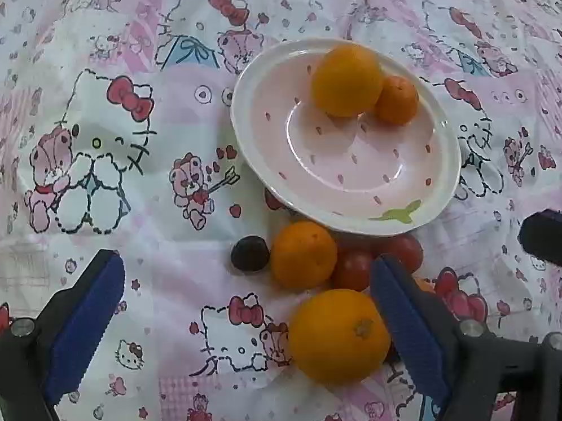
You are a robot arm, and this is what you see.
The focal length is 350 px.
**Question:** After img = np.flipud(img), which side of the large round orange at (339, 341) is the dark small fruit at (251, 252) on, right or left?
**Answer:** Left

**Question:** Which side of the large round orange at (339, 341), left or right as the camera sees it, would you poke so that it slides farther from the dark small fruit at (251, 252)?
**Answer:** Left

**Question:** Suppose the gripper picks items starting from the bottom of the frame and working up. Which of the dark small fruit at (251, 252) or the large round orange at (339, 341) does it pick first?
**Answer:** The large round orange

